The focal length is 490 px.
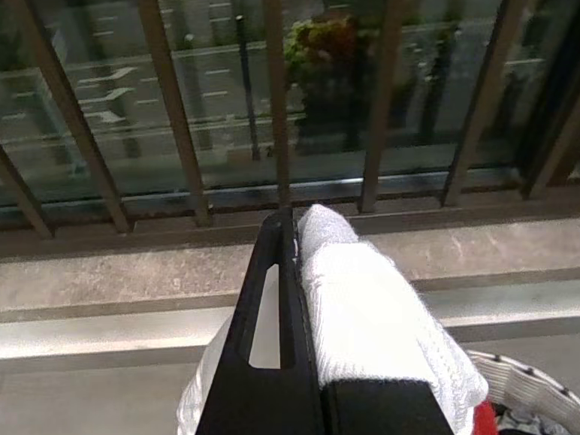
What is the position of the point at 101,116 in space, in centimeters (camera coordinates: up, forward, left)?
(13.0, 61.4, 24.3)

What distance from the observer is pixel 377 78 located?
0.596 m

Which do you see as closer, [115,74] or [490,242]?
[115,74]

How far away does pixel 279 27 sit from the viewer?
53.0 centimetres

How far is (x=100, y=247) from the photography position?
0.776 metres

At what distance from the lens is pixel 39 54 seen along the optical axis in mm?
514

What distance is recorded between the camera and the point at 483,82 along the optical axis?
0.611 meters

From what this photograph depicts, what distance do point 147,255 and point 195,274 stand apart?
91 mm

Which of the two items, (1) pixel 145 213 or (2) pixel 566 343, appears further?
(2) pixel 566 343

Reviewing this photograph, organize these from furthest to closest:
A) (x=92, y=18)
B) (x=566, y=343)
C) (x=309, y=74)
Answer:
(x=566, y=343) → (x=309, y=74) → (x=92, y=18)

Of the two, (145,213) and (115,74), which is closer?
(115,74)

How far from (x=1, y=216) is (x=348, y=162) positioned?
0.558 m

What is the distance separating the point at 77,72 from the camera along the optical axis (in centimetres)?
56.0

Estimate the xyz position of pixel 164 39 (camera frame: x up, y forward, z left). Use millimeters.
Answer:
(193, 530, 137)

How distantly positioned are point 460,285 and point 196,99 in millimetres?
490

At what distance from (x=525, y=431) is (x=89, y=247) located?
67.9cm

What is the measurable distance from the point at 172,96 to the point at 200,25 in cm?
8.8

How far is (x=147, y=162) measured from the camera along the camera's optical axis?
2.270 ft

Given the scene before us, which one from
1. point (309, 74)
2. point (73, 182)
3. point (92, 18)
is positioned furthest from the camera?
point (73, 182)

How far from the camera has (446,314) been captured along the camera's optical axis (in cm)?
90.4

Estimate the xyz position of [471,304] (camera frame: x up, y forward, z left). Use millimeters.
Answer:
(-156, 885, -322)

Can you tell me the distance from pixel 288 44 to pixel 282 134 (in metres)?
0.118

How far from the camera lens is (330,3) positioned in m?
0.533
